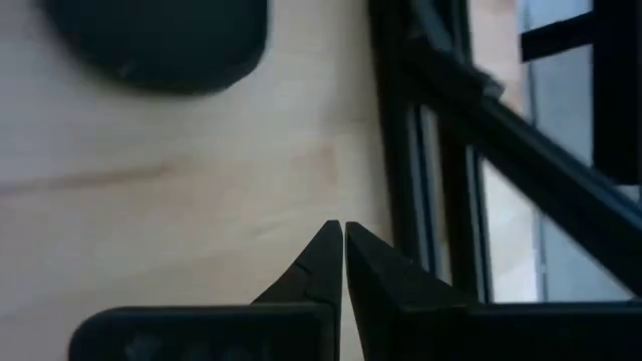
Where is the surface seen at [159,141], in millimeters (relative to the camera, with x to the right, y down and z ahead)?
(-64, -16, 131)

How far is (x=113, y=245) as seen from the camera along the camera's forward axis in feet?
0.407

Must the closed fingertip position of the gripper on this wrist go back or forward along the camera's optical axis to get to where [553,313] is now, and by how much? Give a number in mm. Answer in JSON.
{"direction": "back", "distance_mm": 74}

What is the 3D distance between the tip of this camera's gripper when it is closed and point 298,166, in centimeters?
6.5

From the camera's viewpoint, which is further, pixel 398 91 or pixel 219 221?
pixel 398 91

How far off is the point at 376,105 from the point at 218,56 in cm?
9.4

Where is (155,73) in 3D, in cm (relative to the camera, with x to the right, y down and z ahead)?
(-6.4, -4.3, 12.9)

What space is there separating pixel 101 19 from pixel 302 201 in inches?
4.35

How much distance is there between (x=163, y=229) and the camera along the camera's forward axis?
0.133 metres

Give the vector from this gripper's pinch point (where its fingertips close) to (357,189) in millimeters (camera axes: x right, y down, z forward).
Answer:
(11, -14, 77)

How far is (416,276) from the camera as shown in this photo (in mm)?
69

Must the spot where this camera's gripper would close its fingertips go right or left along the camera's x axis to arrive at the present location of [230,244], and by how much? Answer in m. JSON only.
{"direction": "left", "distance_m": 0.051}

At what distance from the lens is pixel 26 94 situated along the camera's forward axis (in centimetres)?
10.9

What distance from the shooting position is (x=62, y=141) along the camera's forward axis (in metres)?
0.115

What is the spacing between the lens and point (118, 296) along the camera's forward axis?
125 mm

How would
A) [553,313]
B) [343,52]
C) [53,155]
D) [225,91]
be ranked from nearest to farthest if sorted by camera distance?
1. [553,313]
2. [53,155]
3. [225,91]
4. [343,52]

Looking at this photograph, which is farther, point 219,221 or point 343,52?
point 343,52

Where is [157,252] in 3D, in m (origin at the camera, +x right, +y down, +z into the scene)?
(-0.065, 0.029, 0.132)

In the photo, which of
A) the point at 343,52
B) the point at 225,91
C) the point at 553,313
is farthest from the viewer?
the point at 343,52

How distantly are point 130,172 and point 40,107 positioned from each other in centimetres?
3.5

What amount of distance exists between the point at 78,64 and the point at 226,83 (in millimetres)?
53

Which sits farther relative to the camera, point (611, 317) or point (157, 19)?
point (157, 19)

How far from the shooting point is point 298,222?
0.166 meters

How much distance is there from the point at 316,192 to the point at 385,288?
107 mm

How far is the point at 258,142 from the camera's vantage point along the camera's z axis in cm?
15.3

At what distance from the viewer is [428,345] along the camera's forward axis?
4.9 cm
